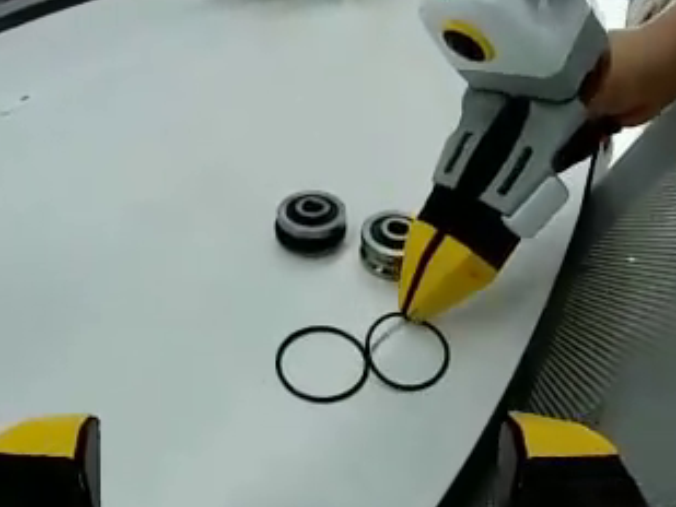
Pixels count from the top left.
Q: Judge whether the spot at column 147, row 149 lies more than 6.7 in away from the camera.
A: Yes.
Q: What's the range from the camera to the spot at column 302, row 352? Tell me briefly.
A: Roughly 8.8 in from the viewpoint.
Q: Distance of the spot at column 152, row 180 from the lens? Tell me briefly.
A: The depth is 13.0 in.
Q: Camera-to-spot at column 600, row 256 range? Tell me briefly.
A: Depth: 10.7 in.
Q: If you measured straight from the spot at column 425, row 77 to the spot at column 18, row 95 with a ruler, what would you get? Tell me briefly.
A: 20.6 in
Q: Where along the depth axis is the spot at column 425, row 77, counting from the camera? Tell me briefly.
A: I'd estimate 19.5 in.
